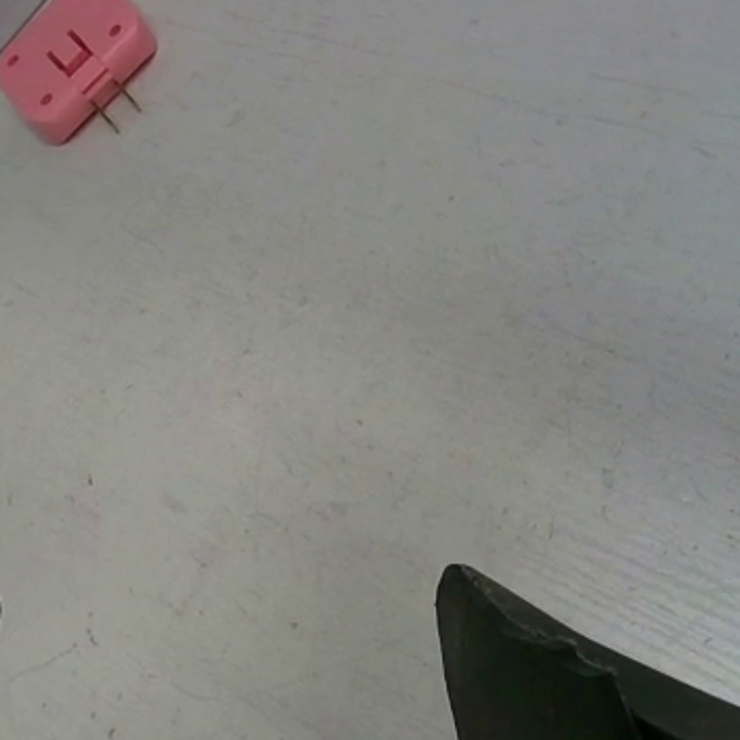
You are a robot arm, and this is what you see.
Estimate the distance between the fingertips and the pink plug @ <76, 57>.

0.286 meters

